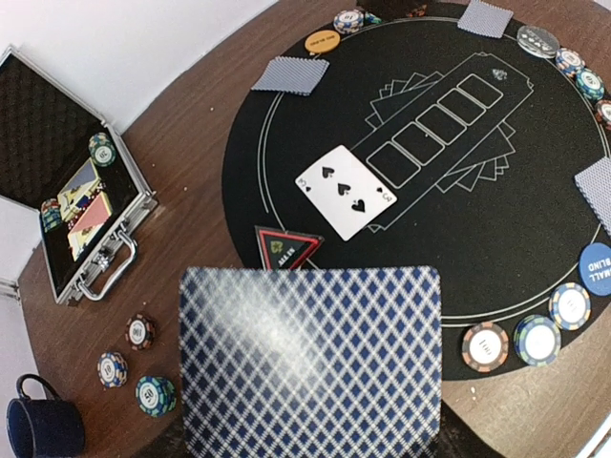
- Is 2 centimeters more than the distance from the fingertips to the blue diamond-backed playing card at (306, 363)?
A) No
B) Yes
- A)
